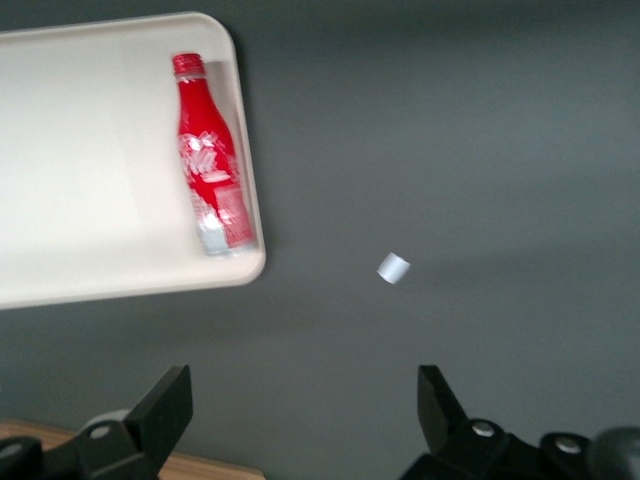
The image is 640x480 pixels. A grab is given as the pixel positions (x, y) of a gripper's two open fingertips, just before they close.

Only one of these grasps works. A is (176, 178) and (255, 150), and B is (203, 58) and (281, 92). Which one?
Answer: A

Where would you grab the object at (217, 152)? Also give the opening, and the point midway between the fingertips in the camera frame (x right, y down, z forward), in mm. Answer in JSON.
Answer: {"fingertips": [[180, 172], [249, 155]], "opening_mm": 73, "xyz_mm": [-111, -78, 390]}

